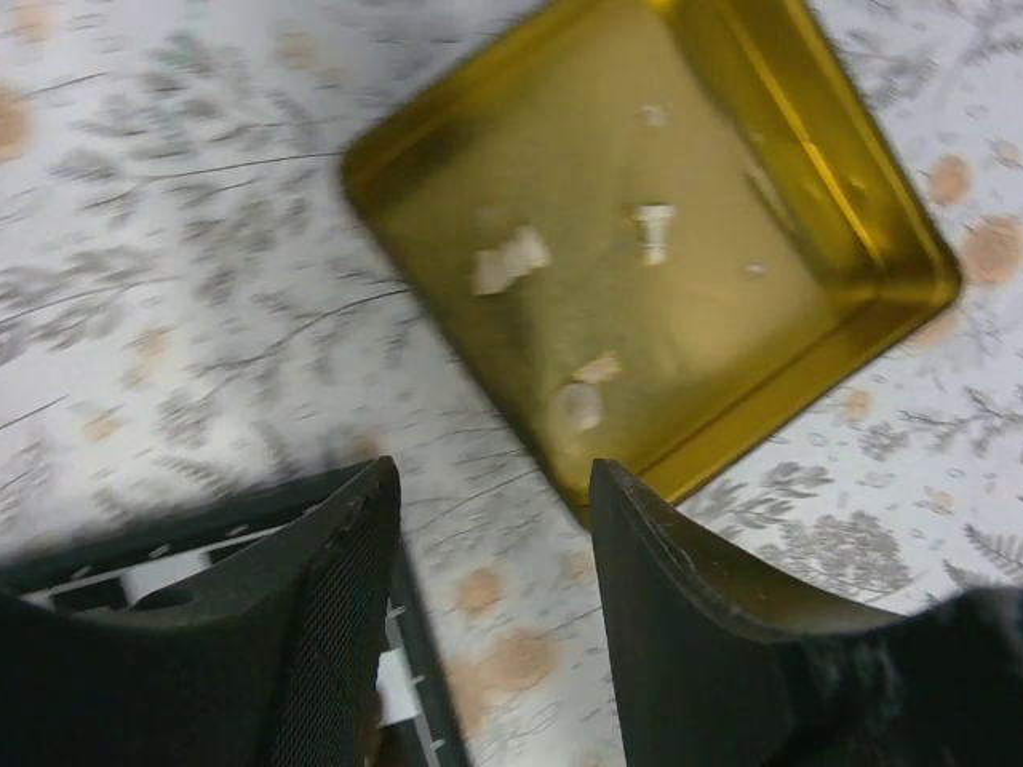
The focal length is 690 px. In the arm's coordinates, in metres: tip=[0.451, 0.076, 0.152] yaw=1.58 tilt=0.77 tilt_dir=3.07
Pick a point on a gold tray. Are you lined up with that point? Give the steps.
Gold tray: at (806, 272)
Going straight down, the gripper lands at: (471, 398)
Gap right in the picture ≈ 0.144 m
Gap up in the picture ≈ 0.054 m
Picture right, in the arm's axes = (cos(yaw), sin(yaw)) = (cos(1.58), sin(1.58)) = (-0.009, 1.000)
Picture up, in the arm's axes = (-sin(yaw), cos(yaw)) = (-1.000, -0.009)
Move = gap right * picture right + gap up * picture up = 0.144 * (-0.009, 1.000) + 0.054 * (-1.000, -0.009) = (-0.055, 0.144) m
New position = tip + move = (0.451, 0.076) + (-0.055, 0.144) = (0.396, 0.220) m
Length of the move = sqrt((-0.055)^2 + 0.144^2) = 0.154 m
Lined up (within 0.02 m)? 0.154 >= 0.02, so no
